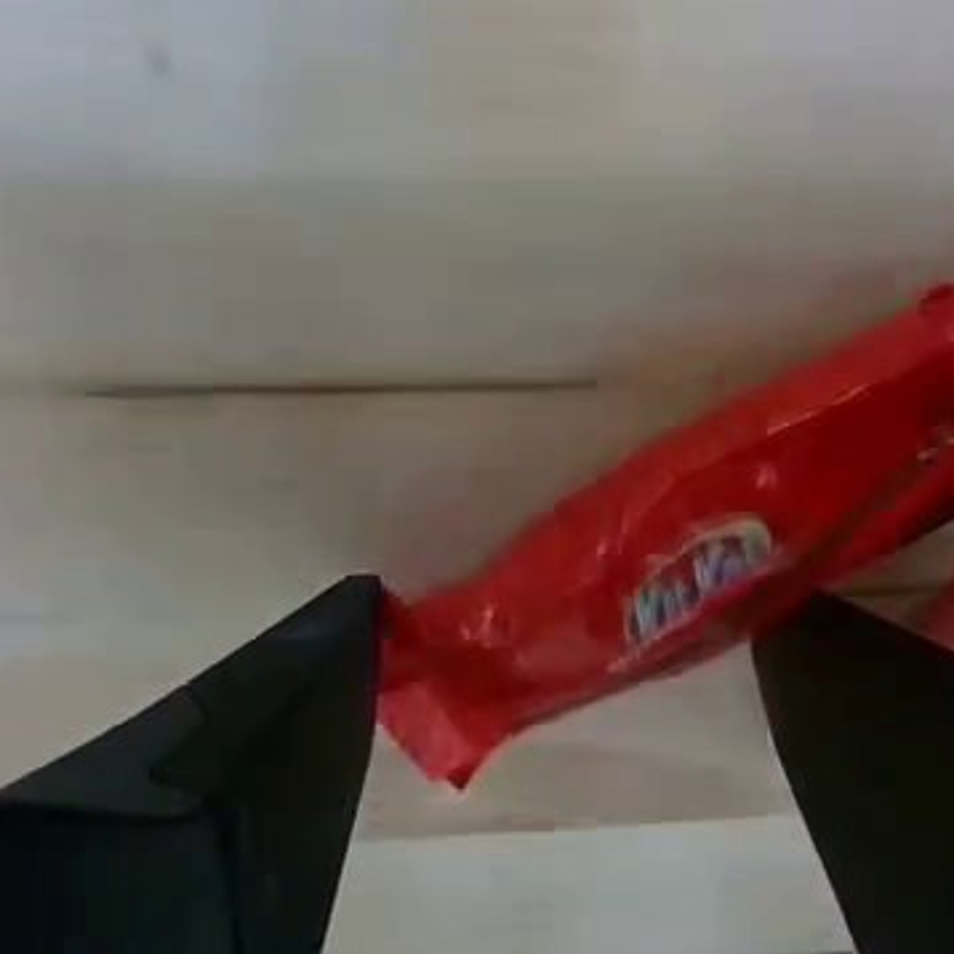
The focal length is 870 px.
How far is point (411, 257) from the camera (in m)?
0.10
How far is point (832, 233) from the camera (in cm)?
9.8
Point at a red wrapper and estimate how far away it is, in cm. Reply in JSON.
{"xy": [822, 467], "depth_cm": 9.2}
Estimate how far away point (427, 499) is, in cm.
11.6
